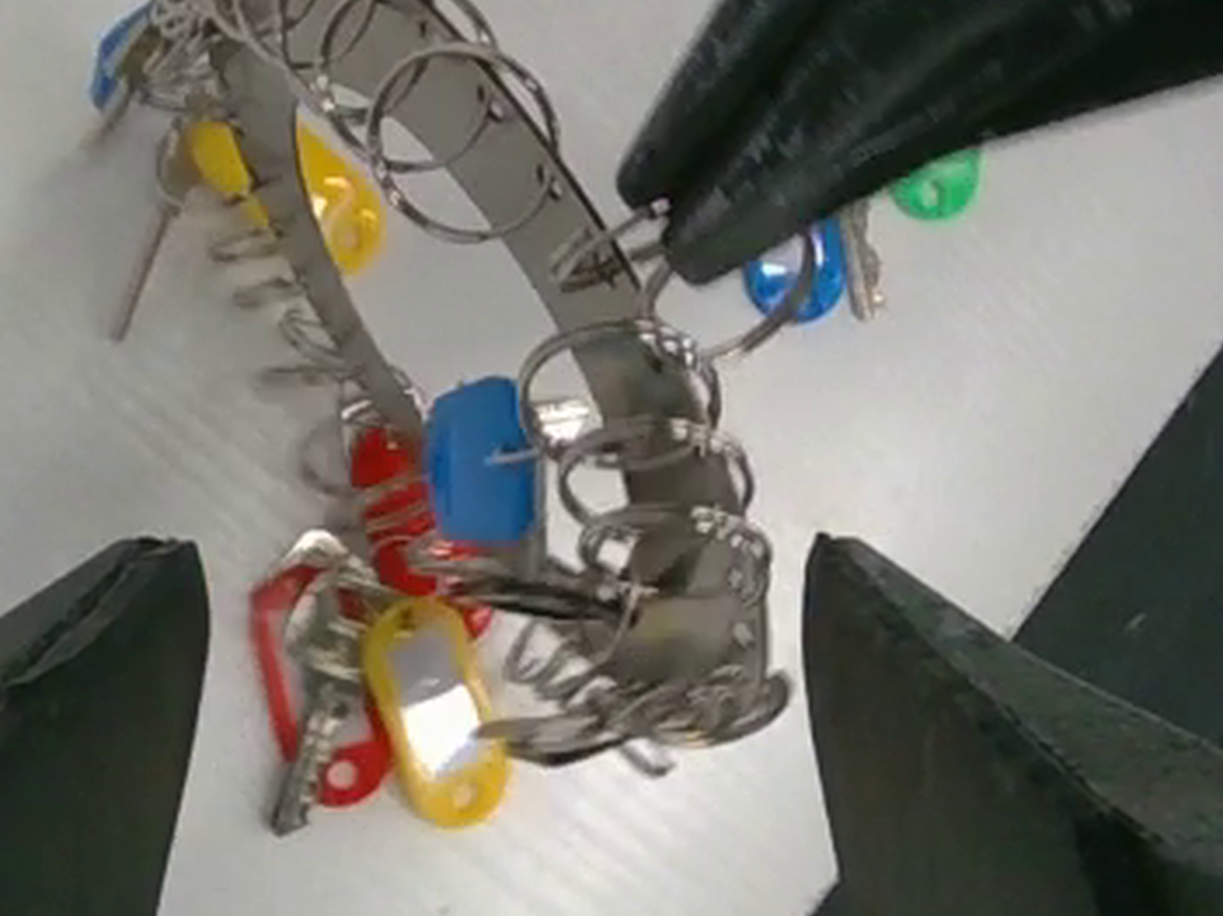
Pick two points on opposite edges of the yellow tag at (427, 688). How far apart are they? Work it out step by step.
Physical size ≈ 4.8 cm
Edge pixels: (398, 600), (472, 822)
Size in the image = √((472 − 398)² + (822 − 600)²) = 234 px
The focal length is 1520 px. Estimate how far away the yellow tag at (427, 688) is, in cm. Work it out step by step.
Distance = focal length × physical size ÷ size in the image = 1520 × 4.8 ÷ 234 = 31.2 cm
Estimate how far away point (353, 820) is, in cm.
30.4
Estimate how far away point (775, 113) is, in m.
0.129
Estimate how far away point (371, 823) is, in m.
0.304
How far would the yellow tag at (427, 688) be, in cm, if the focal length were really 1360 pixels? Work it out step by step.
Distance = focal length × physical size ÷ size in the image = 1360 × 4.8 ÷ 234 = 27.9 cm
